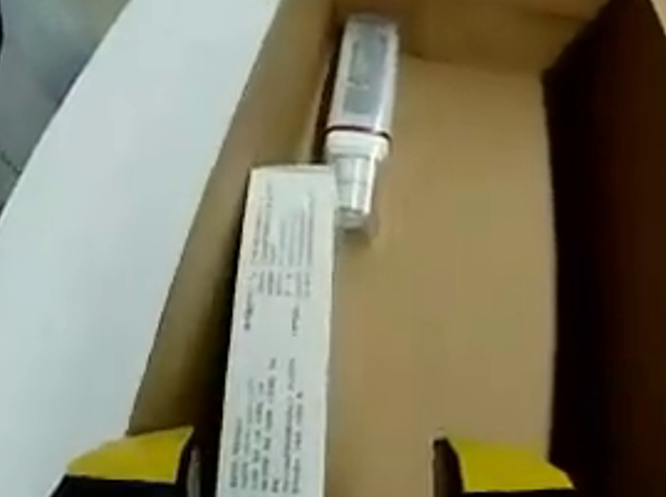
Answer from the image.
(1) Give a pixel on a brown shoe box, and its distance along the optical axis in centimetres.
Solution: (466,228), 22.8 cm
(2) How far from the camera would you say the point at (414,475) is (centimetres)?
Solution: Its depth is about 18.1 cm.
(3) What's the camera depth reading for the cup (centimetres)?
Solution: This photo doesn't show any cup.
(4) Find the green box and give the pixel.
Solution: I can't answer that: there isn't a green box in the photo.
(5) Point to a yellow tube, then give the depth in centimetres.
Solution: I can't answer that: there isn't a yellow tube in the photo.
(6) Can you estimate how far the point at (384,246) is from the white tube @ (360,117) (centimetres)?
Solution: Approximately 5.6 cm.
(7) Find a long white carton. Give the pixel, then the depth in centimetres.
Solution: (283,362), 12.6 cm
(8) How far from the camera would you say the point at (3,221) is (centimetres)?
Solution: That's 22.7 cm.
